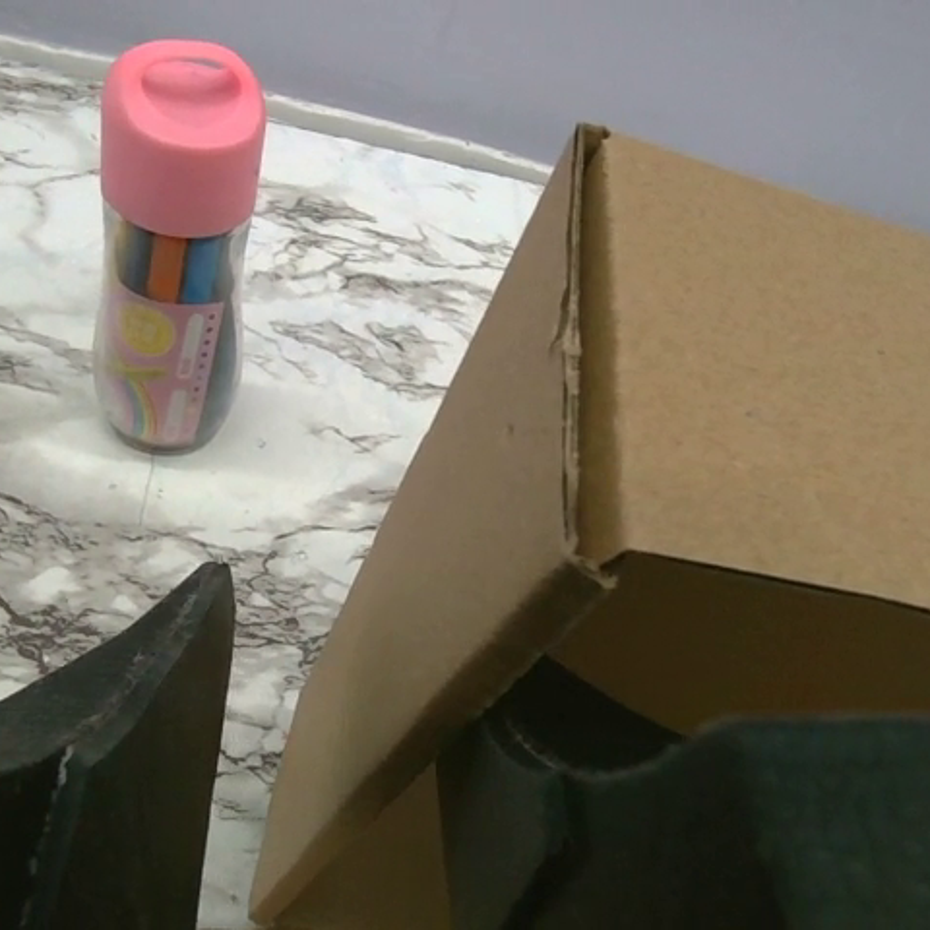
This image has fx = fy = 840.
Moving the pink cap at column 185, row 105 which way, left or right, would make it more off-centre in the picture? left
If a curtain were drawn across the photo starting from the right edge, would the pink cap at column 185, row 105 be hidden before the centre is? no
